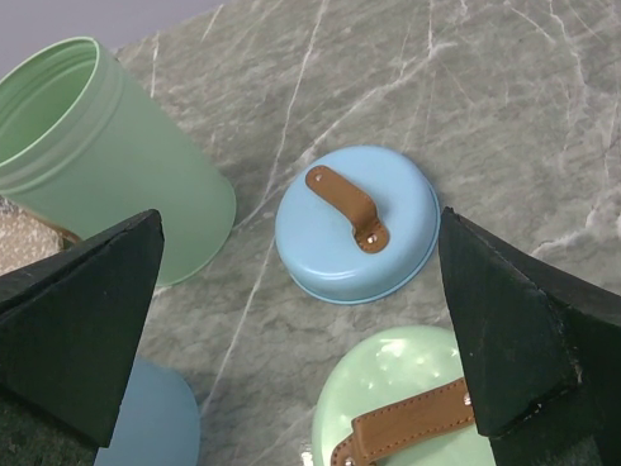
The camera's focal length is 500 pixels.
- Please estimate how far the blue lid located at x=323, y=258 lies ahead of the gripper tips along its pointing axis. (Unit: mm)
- 68 mm.
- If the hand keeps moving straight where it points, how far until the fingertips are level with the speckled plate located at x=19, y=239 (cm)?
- 15.9 cm.
